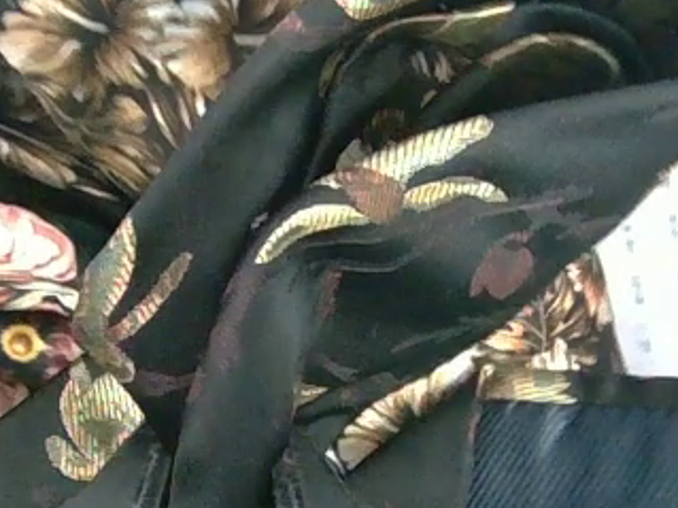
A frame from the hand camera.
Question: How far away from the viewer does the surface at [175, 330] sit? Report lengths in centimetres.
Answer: Around 11.1 centimetres.

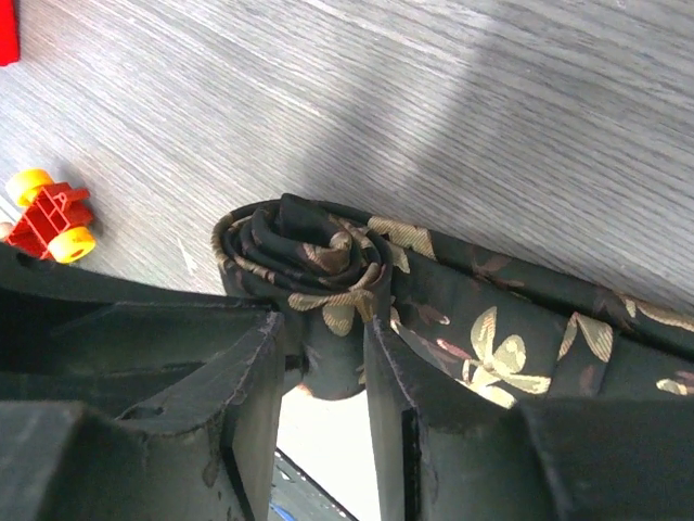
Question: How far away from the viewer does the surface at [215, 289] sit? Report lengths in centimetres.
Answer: Around 27.2 centimetres.

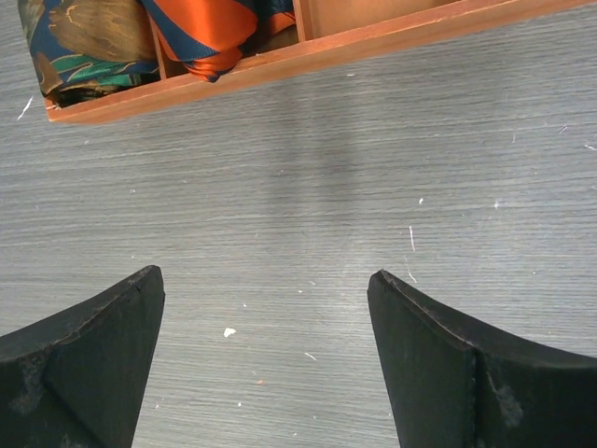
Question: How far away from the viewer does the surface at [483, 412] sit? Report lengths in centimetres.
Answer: Around 7.1 centimetres.

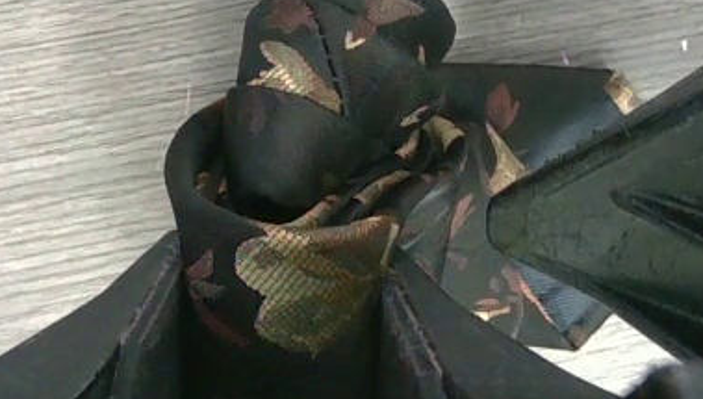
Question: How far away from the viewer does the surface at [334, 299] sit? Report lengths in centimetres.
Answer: Around 11.4 centimetres.

